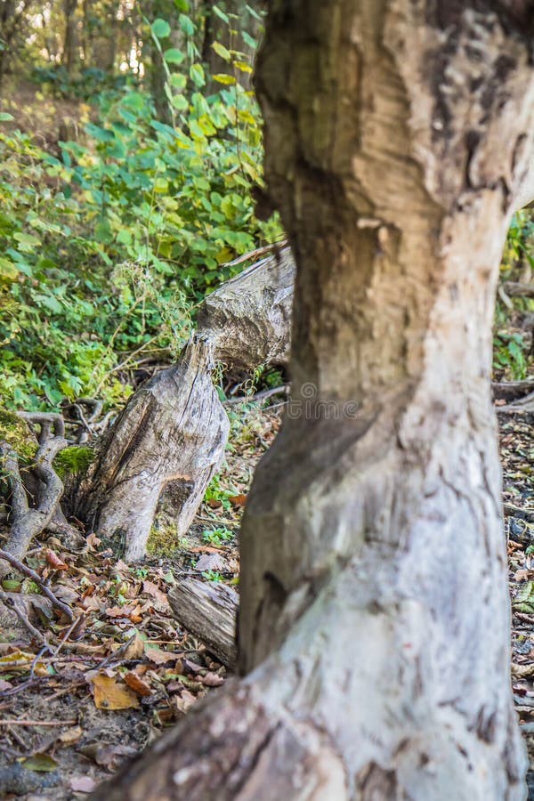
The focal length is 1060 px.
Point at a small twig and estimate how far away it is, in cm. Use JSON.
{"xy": [254, 254], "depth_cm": 283.9}
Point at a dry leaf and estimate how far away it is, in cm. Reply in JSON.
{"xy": [112, 693], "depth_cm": 181.3}
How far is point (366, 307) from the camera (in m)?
1.424
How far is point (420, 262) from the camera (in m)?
1.403
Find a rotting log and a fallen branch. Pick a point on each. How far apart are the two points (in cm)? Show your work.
Rotting log: at (186, 413), depth ≈ 230.7 cm
Fallen branch: at (208, 615), depth ≈ 189.3 cm
Difference across the image ≈ 36.4 cm
Depth difference = 230.7 - 189.3 = 41.4 cm
Total distance = √(difference across the image² + depth difference²) = √(36.4² + 41.4²) = 55.1 cm
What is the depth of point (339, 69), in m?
1.355
